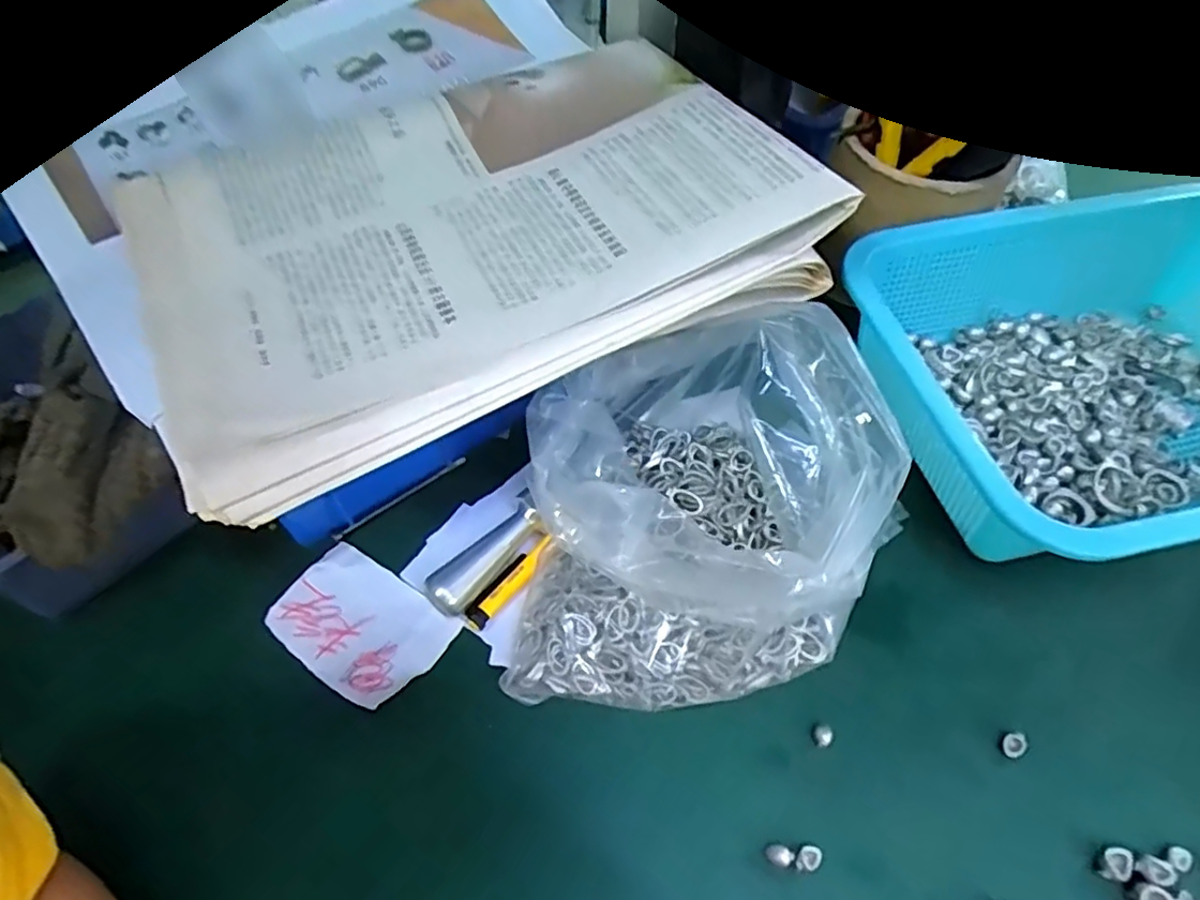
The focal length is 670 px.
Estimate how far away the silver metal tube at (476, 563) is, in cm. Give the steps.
Edges: (434, 605), (539, 517)
Physical size ~ 6.4 cm
Apparent size = sqrt((539 - 434)**2 + (605 - 517)**2) = 137 px
Depth = focal length * physical size / apparent size = 670 * 6.4 / 137 = 31.3 cm
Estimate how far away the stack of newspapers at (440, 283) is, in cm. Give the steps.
Edges: (162, 424), (859, 193)
Physical size ~ 32.2 cm
Apparent size = sqrt((859 - 162)**2 + (424 - 193)**2) = 734 px
Depth = focal length * physical size / apparent size = 670 * 32.2 / 734 = 29.4 cm
